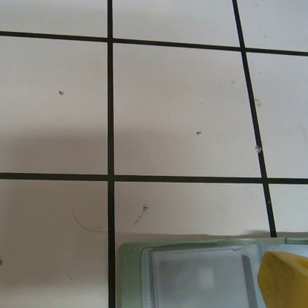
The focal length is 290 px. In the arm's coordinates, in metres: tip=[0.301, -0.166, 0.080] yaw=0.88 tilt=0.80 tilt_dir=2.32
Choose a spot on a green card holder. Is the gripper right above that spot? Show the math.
Green card holder: at (194, 286)
Going straight down, the gripper lands at: (95, 261)
Error right in the picture ~ 0.055 m
Error up in the picture ~ -0.013 m
Picture right, in the arm's axes = (cos(yaw), sin(yaw)) = (cos(0.88), sin(0.88)) = (0.637, 0.771)
Picture up, in the arm's axes = (-sin(yaw), cos(yaw)) = (-0.771, 0.637)
Move = error right * picture right + error up * picture up = 0.055 * (0.637, 0.771) + (-0.013) * (-0.771, 0.637) = (0.045, 0.034) m
Goal = tip + move = (0.301, -0.166) + (0.045, 0.034) = (0.346, -0.132) m
Distance to move = sqrt(0.045**2 + 0.034**2) = 0.056 m
Lined up (within 0.02 m)? 0.056 >= 0.02, so no
